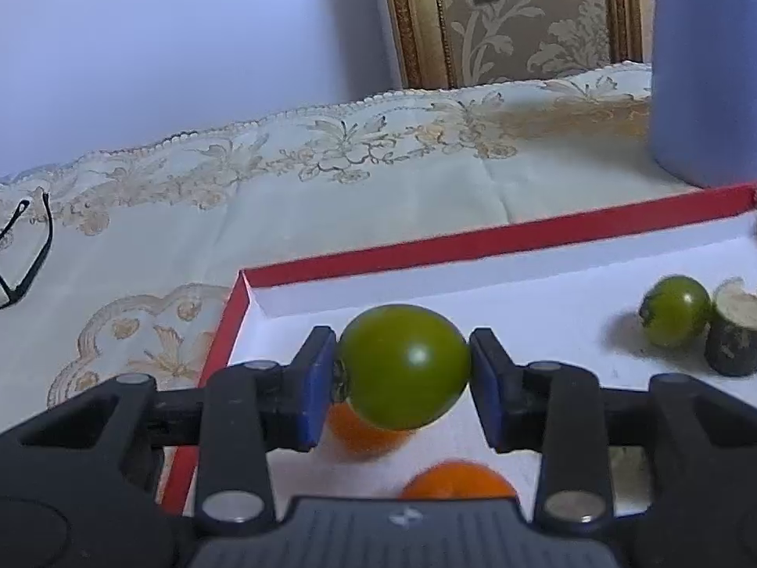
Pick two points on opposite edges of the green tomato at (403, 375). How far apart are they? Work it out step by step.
True span ≈ 3.1 cm
Opposite edges: (403, 303), (403, 431)
Span in the image = 431 - 303 = 128 px
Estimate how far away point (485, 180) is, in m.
0.43
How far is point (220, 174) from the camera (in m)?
0.52
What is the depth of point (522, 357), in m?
0.27
